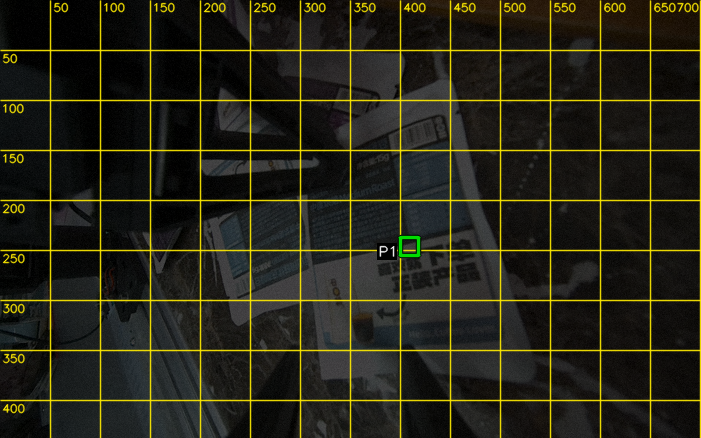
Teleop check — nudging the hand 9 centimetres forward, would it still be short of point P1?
No.

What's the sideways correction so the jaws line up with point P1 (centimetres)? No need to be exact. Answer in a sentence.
To line the gripper up with point P1, it needs to move 3 centimetres to the right.

